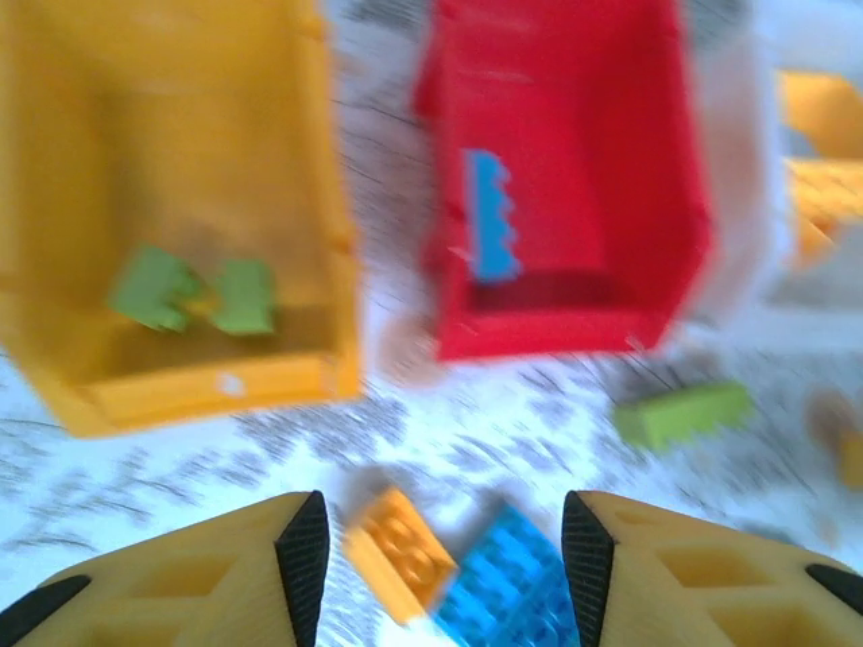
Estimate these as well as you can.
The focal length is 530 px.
I need to move sideways to line up with the red bin @ <567, 324>, and the move is 59 millimeters right.
The left/right displacement of the yellow-orange bin @ <175, 392> relative to the tool tip is 108 millimeters left.
Getting the TCP in line with the blue brick @ <494, 214> takes 26 millimeters right and 8 millimeters up.
